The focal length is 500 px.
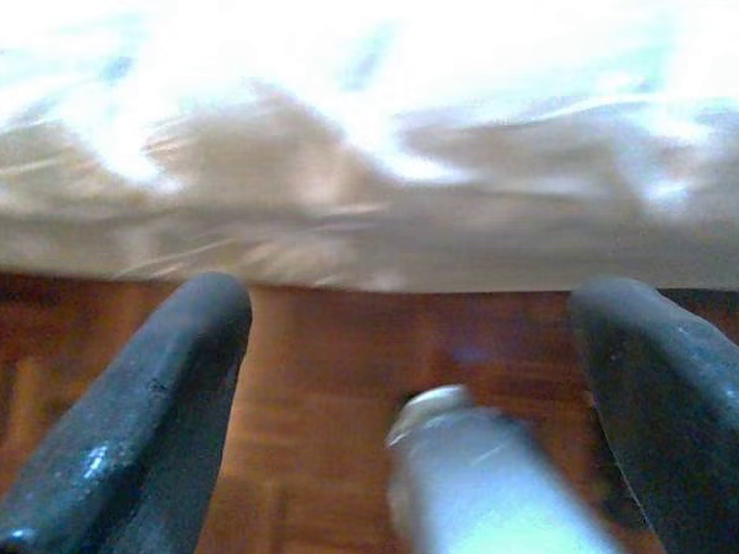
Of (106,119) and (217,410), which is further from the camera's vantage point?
(106,119)

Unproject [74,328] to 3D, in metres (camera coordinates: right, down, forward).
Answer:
(-0.497, 0.086, 0.832)

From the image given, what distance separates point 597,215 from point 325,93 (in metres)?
0.154

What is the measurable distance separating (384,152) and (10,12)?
0.766 feet

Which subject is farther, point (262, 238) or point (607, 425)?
point (262, 238)

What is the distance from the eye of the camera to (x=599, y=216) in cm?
25.5

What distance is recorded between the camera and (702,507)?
64 millimetres

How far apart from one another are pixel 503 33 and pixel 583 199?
0.091m

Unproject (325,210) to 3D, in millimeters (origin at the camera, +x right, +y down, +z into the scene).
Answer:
(-25, -38, 282)

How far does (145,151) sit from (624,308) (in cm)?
27.2

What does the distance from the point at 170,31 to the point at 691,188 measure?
0.934 feet

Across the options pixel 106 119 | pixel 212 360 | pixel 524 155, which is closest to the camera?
pixel 212 360

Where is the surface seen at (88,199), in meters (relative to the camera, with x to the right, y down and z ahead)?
(-0.175, -0.048, 0.307)

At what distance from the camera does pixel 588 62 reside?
22.9cm

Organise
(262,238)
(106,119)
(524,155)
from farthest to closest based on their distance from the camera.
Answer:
(262,238) → (106,119) → (524,155)

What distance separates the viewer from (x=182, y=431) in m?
0.067

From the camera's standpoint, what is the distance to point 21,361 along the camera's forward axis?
84.1 centimetres

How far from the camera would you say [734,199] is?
0.780 feet

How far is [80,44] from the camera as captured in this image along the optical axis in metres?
0.277

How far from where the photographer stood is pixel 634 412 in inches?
3.13

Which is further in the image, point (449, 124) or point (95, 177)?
point (95, 177)

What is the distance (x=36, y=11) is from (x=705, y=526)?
1.210ft

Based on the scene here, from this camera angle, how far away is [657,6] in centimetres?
22.7
